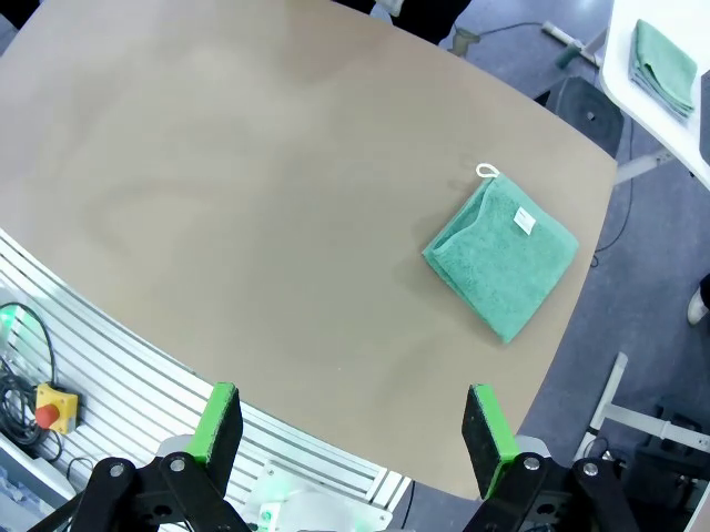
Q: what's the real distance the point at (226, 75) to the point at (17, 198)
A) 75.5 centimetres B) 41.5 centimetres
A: B
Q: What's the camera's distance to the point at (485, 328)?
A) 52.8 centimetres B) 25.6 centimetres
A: A
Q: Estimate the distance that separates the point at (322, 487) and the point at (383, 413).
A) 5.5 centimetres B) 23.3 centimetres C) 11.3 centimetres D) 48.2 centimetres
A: B
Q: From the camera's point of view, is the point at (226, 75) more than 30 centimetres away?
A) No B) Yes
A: B
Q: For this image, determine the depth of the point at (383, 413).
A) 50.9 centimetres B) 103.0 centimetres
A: A
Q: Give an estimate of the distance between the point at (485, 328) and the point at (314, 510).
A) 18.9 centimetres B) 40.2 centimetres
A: B
